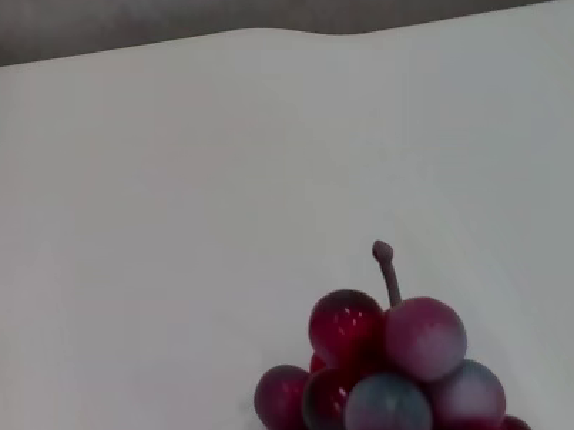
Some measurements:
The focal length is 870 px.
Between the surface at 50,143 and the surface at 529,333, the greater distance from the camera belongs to the surface at 50,143.
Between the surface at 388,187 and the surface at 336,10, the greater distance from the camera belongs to the surface at 336,10.
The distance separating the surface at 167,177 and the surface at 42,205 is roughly 1.9 inches.
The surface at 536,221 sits 12.6 inches from the camera.
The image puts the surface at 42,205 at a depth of 12.9 inches.
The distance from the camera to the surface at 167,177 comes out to 13.4 inches.
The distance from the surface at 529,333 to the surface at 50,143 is 8.0 inches.
